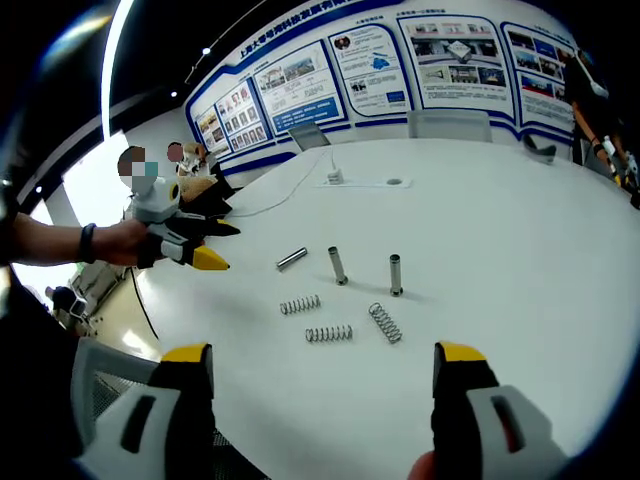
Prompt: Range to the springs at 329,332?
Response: The camera is 22.8 cm from the springs at 329,332.

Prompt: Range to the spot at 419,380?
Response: The camera is 15.4 cm from the spot at 419,380.

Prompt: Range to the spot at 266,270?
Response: The camera is 35.6 cm from the spot at 266,270.

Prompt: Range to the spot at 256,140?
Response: The camera is 283.8 cm from the spot at 256,140.

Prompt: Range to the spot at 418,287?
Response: The camera is 24.1 cm from the spot at 418,287.

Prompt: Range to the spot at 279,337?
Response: The camera is 23.9 cm from the spot at 279,337.

